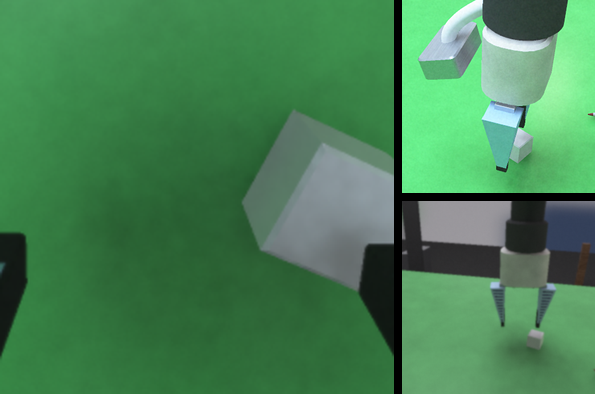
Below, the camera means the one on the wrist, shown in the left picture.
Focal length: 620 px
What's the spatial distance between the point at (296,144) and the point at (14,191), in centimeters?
It's about 7.2 cm.
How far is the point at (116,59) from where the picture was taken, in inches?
It's 5.8 in away.
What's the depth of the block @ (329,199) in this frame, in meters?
0.136 m, roughly.
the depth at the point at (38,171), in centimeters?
I'd estimate 15.6 cm.
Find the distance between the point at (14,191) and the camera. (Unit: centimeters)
I'd say 15.8 cm.
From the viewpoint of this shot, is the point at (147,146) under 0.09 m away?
no
